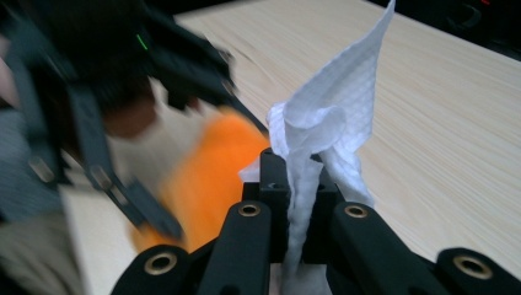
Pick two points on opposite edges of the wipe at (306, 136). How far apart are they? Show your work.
True size: about 3.5 cm
Edges: (270, 133), (363, 143)
Size in pixels = sqrt((363 - 270)^2 + (143 - 133)^2) = 94 px
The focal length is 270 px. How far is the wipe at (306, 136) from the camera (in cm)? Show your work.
Depth = focal length * true size / size in pixels = 270 * 3.5 / 94 = 10.1 cm
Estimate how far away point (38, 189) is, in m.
0.965
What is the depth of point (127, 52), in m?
0.138
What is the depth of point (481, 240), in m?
0.212
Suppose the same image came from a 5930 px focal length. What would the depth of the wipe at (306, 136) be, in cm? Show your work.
Depth = focal length * true size / size in pixels = 5930 * 3.5 / 94 = 220.8 cm
